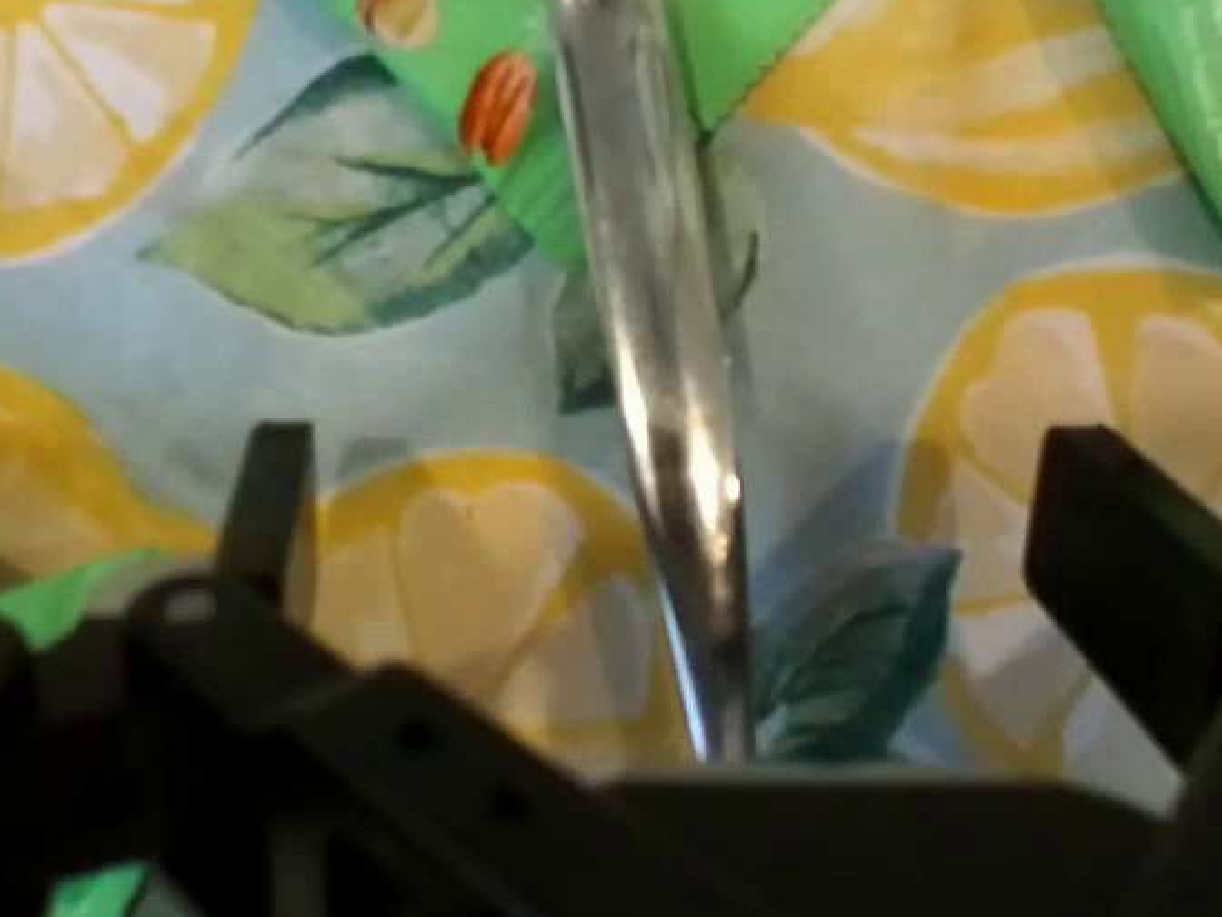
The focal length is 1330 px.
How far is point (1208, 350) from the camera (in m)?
0.178
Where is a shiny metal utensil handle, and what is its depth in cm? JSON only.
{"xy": [628, 122], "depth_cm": 17.3}
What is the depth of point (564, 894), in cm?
7.5
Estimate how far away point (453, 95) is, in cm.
17.7
